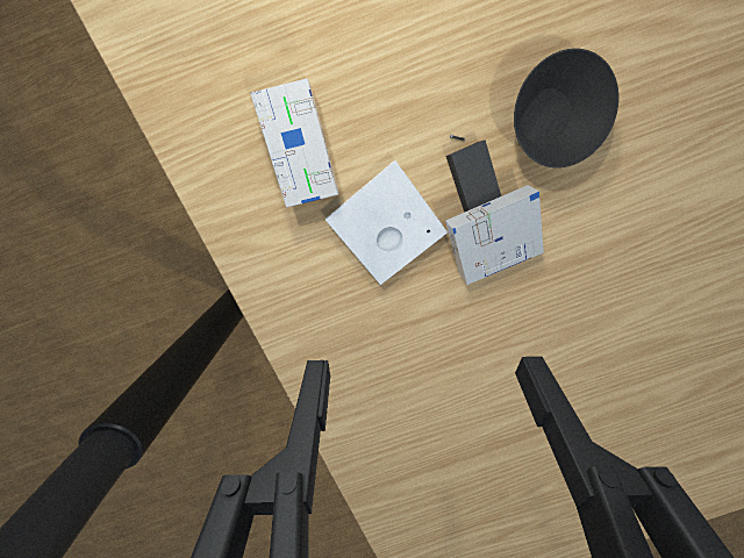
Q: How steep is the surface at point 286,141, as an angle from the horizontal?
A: 0 degrees
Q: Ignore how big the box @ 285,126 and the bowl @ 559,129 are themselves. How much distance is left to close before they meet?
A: 21.1cm
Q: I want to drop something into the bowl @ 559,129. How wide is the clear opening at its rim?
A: 11.7cm
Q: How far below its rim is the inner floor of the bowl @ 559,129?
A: 4.1cm
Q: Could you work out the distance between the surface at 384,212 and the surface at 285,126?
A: 14.8cm
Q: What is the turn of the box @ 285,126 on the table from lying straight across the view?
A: 77 degrees
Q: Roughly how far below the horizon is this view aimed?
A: 72 degrees
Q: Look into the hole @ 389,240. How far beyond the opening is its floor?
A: 0.9cm
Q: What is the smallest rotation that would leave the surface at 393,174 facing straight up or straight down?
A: 1 degree
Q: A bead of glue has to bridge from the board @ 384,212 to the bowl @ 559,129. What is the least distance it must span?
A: 12.1cm
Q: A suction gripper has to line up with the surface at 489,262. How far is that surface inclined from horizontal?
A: 17 degrees
